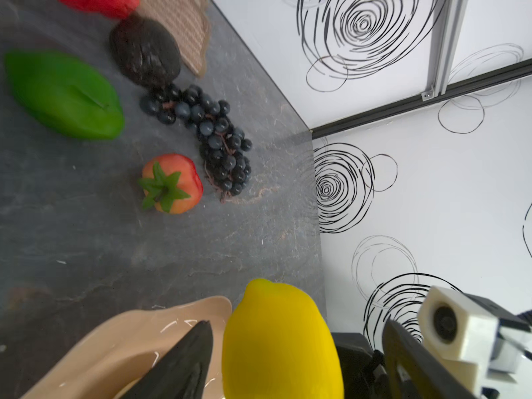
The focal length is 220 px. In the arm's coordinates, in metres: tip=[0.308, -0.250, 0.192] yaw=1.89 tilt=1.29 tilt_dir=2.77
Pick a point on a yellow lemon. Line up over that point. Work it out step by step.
Yellow lemon: at (279, 359)
Going straight down, the gripper lands at: (112, 320)
Error right in the image ≈ 0.010 m
Error up in the image ≈ -0.013 m
Image right, in the arm's axes = (cos(yaw), sin(yaw)) = (cos(1.89), sin(1.89)) = (-0.314, 0.949)
Image up, in the arm's axes = (-sin(yaw), cos(yaw)) = (-0.949, -0.314)
Move = error right × image right + error up × image up = 0.010 × (-0.314, 0.949) + (-0.013) × (-0.949, -0.314) = (0.009, 0.014) m
Goal = tip + move = (0.308, -0.250) + (0.009, 0.014) = (0.317, -0.236) m
Distance to move = √(0.009² + 0.014²) = 0.017 m
Lined up before the move (within 0.02 m)? 0.017 < 0.02, so yes
